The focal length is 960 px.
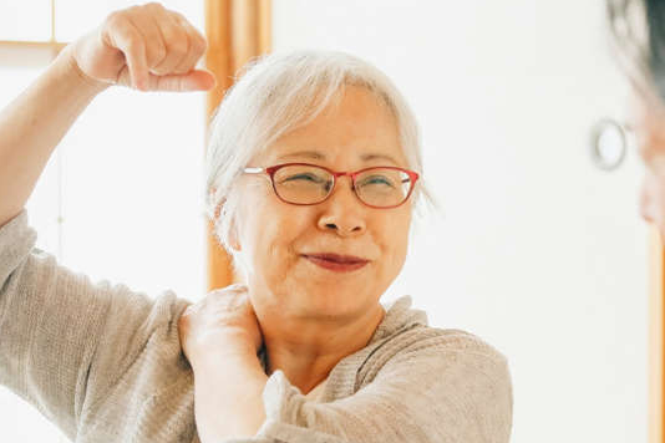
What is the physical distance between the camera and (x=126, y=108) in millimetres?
2765

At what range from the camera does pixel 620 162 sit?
8.12 ft

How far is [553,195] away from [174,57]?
1542mm

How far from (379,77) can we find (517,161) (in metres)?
1.35

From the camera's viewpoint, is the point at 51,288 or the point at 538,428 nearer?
the point at 51,288

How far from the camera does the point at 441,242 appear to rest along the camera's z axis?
9.23ft

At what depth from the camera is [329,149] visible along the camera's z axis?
1.35 m

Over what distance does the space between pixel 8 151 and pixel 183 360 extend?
0.37 m

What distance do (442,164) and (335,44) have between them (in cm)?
46

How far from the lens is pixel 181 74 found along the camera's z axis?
4.46ft

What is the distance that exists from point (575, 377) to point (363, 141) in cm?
150

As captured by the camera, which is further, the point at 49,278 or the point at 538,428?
the point at 538,428

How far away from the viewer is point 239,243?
1.48m

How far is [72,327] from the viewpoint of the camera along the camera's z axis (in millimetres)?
1417

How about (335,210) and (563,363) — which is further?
(563,363)

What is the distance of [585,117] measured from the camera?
256cm

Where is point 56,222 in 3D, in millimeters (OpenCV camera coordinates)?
(-735, 3, 2710)

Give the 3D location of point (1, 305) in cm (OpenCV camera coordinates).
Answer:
(-45, 12, 139)

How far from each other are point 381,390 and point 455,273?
1.63 metres

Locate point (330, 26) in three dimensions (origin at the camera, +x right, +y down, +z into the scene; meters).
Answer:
(0.00, -0.56, 2.79)

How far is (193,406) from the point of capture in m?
1.35
